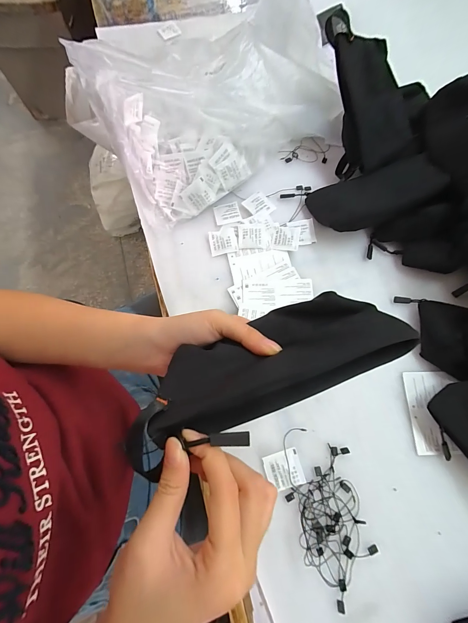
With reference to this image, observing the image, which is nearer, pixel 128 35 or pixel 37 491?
pixel 37 491

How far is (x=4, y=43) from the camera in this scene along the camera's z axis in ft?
4.176

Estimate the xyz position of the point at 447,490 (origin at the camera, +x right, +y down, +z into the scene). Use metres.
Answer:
(0.254, 0.214, 0.344)

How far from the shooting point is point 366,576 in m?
0.315

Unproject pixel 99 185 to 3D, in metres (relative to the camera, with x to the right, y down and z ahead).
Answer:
(-0.543, -0.510, 1.164)

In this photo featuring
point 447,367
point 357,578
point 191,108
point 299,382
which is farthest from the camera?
point 191,108

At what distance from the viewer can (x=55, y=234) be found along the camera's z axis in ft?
4.334

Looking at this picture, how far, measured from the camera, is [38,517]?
0.212 m

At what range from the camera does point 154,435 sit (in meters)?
0.185

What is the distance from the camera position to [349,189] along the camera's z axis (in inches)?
17.37

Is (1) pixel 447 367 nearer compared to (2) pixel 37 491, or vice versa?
(2) pixel 37 491

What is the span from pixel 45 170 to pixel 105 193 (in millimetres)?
627

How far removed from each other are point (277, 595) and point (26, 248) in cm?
148.8

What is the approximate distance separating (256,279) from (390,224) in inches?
8.41

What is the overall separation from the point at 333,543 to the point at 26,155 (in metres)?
2.015

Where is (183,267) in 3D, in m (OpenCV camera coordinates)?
(-0.077, -0.066, 0.435)

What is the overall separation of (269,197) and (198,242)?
0.462 ft

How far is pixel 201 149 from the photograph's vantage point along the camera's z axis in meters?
0.426

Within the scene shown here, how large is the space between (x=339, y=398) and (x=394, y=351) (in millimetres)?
193

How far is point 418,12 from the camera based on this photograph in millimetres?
782

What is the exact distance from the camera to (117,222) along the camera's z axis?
4.136 ft

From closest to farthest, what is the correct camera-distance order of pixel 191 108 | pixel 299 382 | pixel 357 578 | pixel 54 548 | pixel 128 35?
pixel 299 382 < pixel 54 548 < pixel 357 578 < pixel 191 108 < pixel 128 35

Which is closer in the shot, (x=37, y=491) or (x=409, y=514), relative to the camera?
(x=37, y=491)
